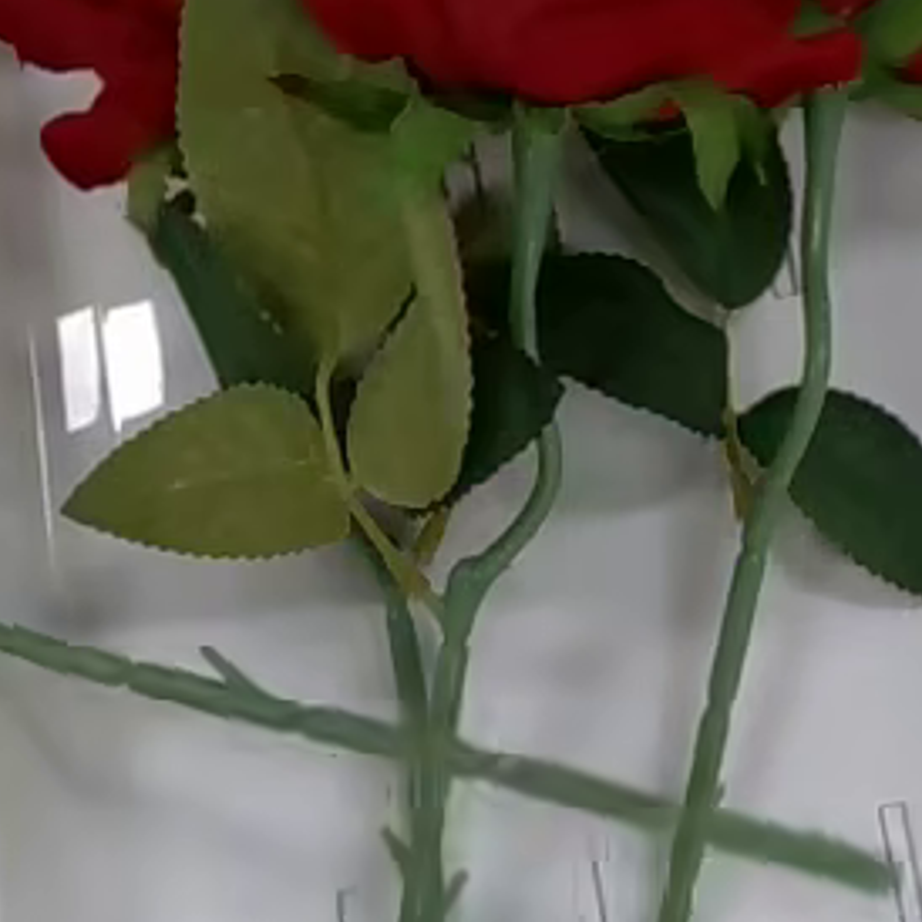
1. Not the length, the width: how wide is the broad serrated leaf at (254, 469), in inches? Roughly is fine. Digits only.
1
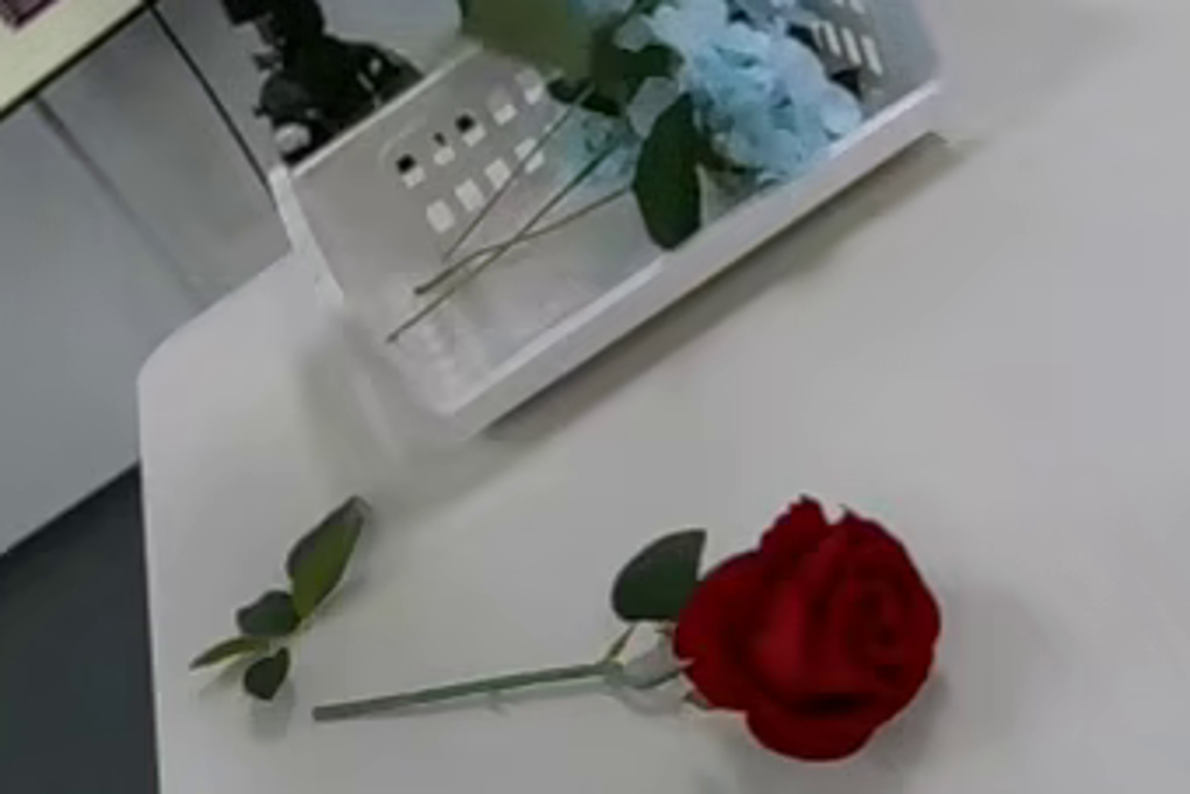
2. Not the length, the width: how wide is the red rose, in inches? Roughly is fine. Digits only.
3
